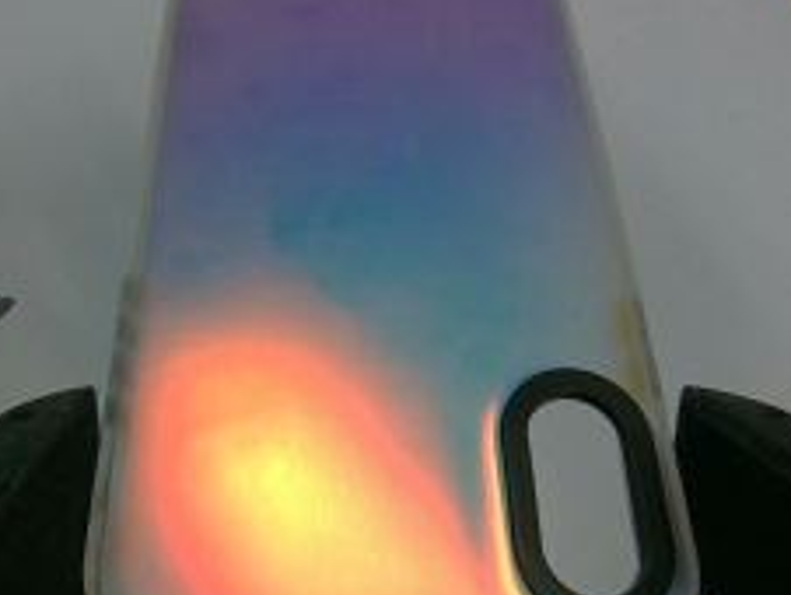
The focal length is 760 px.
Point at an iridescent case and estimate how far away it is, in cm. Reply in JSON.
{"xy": [379, 299], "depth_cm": 9.2}
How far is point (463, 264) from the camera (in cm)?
9.4
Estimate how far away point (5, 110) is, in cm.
28.8
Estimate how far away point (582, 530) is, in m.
0.267
